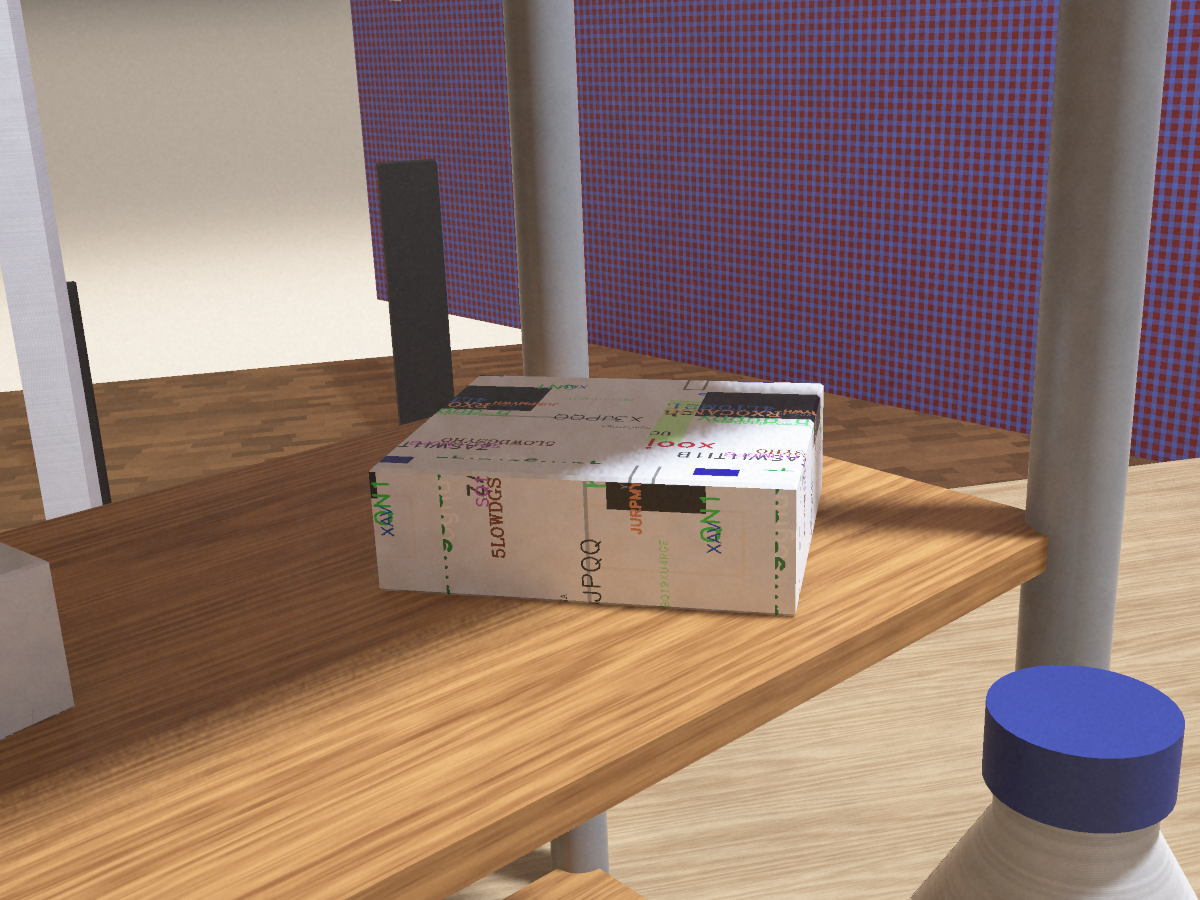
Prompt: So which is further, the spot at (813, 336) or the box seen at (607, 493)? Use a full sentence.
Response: Comparing how far the spot at (813, 336) and the box seen at (607, 493) are from the camera, the farther is the spot at (813, 336).

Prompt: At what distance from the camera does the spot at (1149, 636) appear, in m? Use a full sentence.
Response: Looking through the camera, the spot at (1149, 636) is about 0.67 m away.

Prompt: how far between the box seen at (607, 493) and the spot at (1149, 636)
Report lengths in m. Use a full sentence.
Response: Measured in 3D, the distance from the box seen at (607, 493) to the spot at (1149, 636) is 0.49 m.

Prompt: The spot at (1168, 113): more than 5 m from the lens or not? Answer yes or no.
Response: No

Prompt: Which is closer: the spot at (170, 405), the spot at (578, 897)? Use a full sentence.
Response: Comparing the spot at (170, 405) with the spot at (578, 897), the nearer to the camera is the spot at (578, 897).

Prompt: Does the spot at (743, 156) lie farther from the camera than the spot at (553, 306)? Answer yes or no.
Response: Yes

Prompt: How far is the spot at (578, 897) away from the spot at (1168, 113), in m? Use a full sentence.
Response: In the real scene, the spot at (578, 897) and the spot at (1168, 113) are separated by 3.22 m, point to point.

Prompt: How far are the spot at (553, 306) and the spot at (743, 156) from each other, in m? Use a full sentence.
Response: The spot at (743, 156) lies at a distance from the spot at (553, 306) of about 3.88 m.

